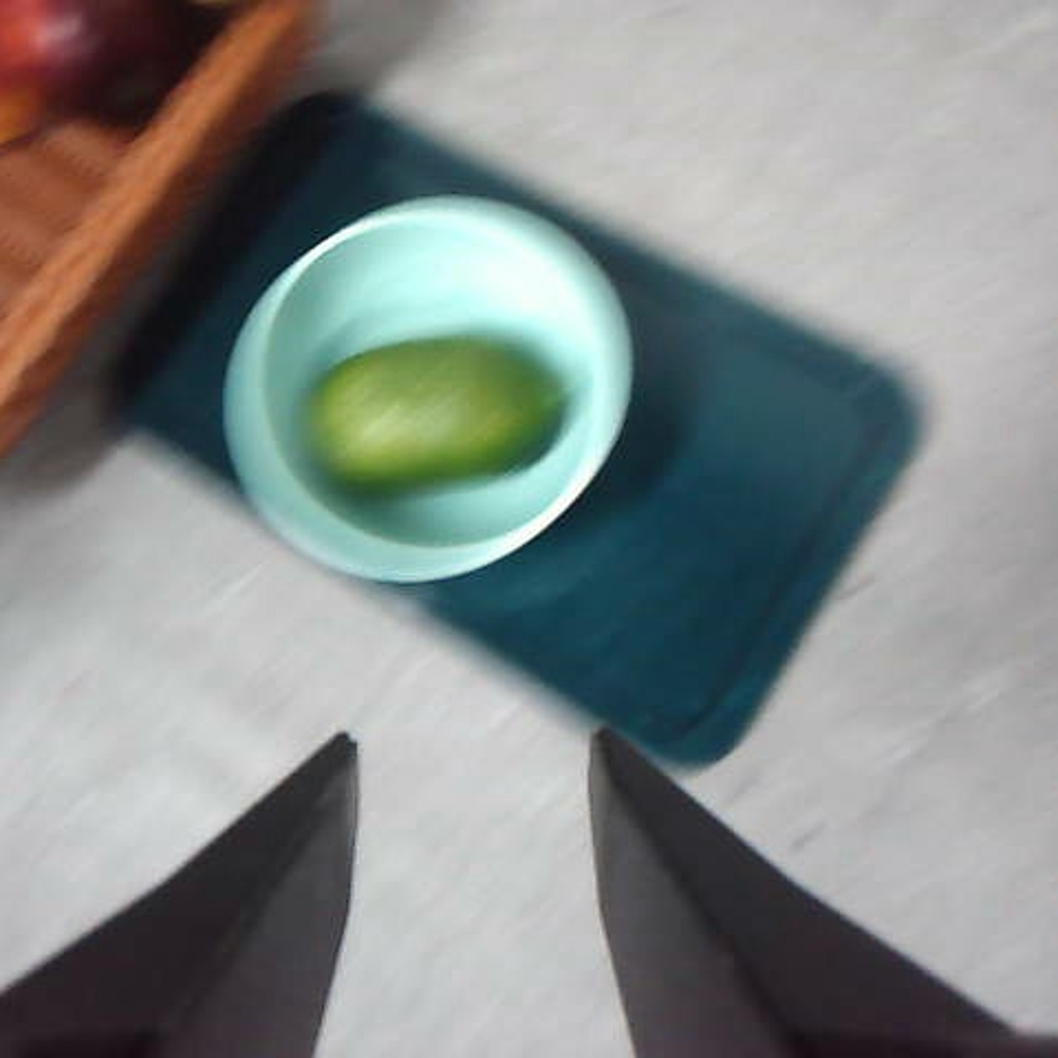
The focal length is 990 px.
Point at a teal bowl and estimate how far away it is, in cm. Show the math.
Position in the image: (430, 265)
Edge pixels: (300, 260), (557, 517)
Size in the image = sqrt((557 - 300)^2 + (517 - 260)^2) = 363 px
Physical size: about 11.9 cm
Distance = focal length * physical size / size in the image = 990 * 11.9 / 363 = 32.5 cm
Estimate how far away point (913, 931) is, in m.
0.310
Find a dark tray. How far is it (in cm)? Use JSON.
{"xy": [664, 600], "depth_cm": 33.8}
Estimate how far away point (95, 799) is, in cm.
36.0
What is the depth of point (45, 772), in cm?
36.5
